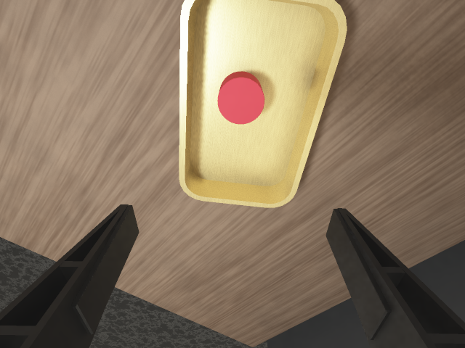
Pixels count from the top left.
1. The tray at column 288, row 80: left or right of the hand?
Right
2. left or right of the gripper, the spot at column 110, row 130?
Left
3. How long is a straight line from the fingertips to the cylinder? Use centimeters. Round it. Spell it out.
Twenty centimetres
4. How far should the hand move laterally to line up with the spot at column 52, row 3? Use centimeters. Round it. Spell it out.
Nineteen centimetres to the left
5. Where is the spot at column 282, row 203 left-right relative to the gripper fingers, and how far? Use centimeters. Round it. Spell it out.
Seven centimetres to the right
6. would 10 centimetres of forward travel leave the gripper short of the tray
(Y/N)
Y
